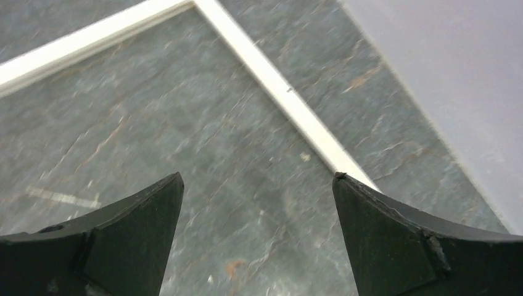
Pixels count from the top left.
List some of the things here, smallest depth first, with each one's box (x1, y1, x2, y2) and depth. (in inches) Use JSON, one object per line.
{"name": "white strip", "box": [26, 186, 101, 208], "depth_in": 9.6}
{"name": "white strip", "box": [0, 0, 193, 97], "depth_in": 10.4}
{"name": "white strip", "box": [194, 0, 378, 190], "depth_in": 10.7}

